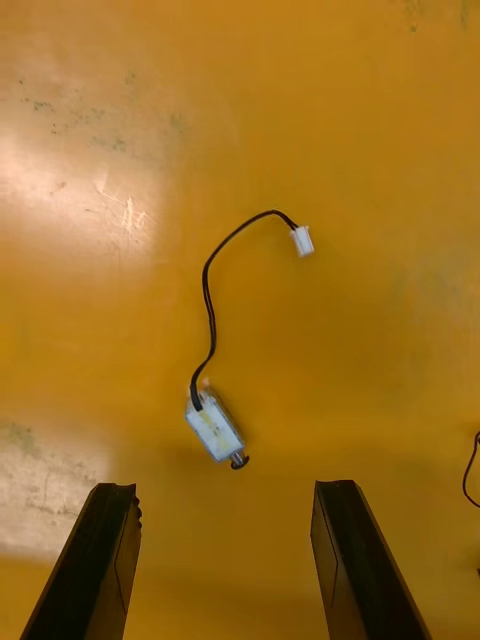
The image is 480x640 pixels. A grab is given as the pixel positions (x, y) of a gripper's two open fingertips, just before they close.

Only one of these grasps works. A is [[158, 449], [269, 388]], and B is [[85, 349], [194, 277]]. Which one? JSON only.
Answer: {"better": "A", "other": "misses"}

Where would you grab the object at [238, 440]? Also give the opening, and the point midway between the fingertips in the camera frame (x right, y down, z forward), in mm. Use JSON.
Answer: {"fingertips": [[166, 440], [260, 393]], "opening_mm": 35, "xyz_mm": [-6, 36, 131]}

